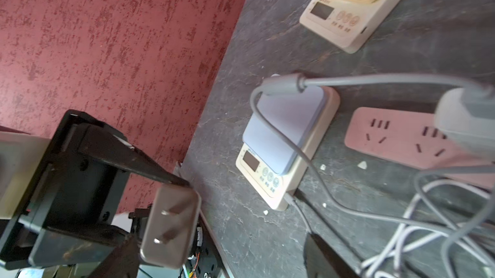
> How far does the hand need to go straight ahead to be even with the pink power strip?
about 11.2 centimeters
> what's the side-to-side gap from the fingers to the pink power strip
right: 16.3 centimeters
